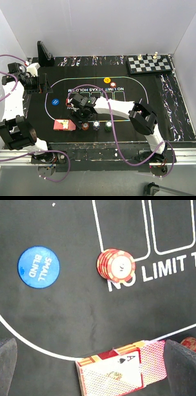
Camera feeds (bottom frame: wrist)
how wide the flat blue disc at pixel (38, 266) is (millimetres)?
about 49 mm
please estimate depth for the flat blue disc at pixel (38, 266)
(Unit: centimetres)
about 29.8 cm
